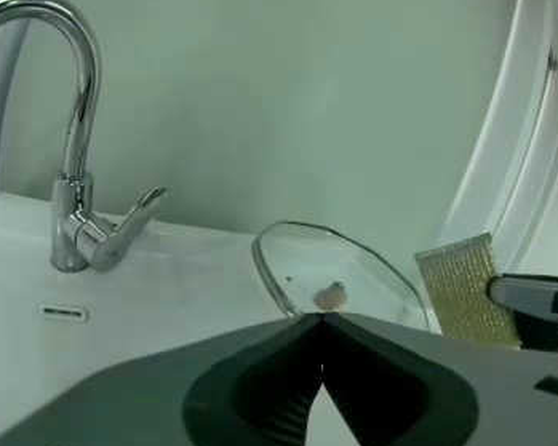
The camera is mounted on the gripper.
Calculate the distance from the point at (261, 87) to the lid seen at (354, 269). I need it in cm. distance from the point at (261, 87) to the lid seen at (354, 269) is roughly 43.8 centimetres
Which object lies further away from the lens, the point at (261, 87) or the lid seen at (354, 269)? Comparing the lid seen at (354, 269) and the point at (261, 87), the more distant object is the lid seen at (354, 269).
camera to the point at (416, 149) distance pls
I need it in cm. From where the picture was taken, the point at (416, 149) is about 71.2 centimetres away.
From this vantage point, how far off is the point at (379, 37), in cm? The range from the camera to the point at (379, 37) is 49.1 centimetres.
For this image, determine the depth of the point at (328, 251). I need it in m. From the viewpoint of this photo, the point at (328, 251) is 0.501 metres away.
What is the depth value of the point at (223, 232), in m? The camera is separated from the point at (223, 232) by 0.399 metres.
